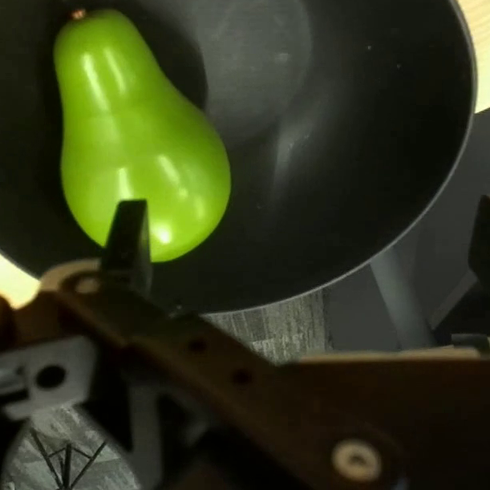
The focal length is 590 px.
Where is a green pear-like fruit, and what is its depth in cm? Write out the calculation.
Pixel: (143, 146)
Opposite edges: (64, 140), (214, 130)
Size in the image = sqrt((214 - 64)**2 + (140 - 130)**2) = 150 px
Actual size ~ 5.6 cm
Distance from the camera = focal length * actual size / size in the image = 590 * 5.6 / 150 = 22.0 cm
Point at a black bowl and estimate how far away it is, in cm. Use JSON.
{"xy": [293, 11], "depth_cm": 22.9}
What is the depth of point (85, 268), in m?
0.12
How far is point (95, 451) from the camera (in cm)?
239.2
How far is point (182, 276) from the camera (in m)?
0.26
